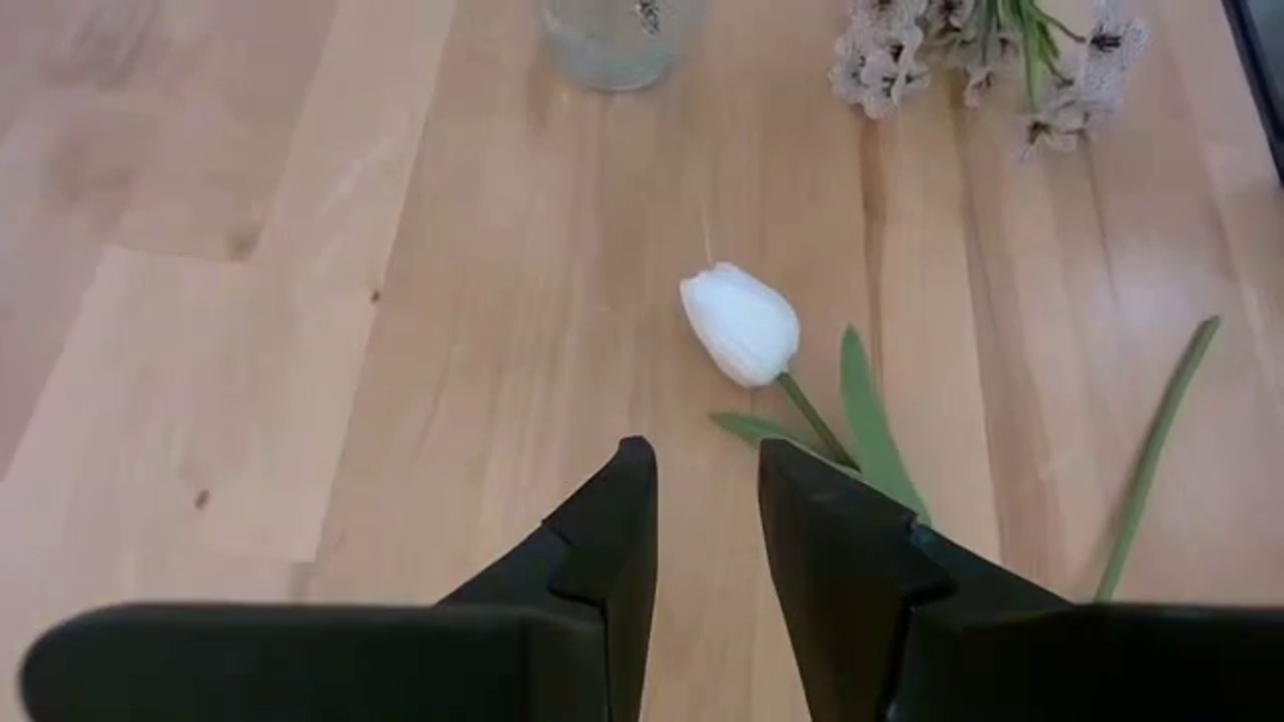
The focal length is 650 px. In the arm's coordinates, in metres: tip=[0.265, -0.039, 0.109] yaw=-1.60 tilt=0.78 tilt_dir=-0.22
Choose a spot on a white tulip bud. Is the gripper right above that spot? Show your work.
White tulip bud: at (743, 317)
Going straight down, the gripper lands at: (612, 566)
Offset right in the image ≈ 0.039 m
Offset up in the image ≈ 0.079 m
Image right, in the arm's axes = (cos(yaw), sin(yaw)) = (cos(-1.60), sin(-1.60)) = (-0.029, -1.000)
Image up, in the arm's axes = (-sin(yaw), cos(yaw)) = (1.000, -0.029)
Move = offset right * image right + offset up * image up = 0.039 * (-0.029, -1.000) + 0.079 * (1.000, -0.029) = (0.078, -0.041) m
New position = tip + move = (0.265, -0.039) + (0.078, -0.041) = (0.343, -0.080) m
Length of the move = sqrt(0.078^2 + (-0.041)^2) = 0.088 m
Lined up (within 0.02 m)? 0.088 >= 0.02, so no
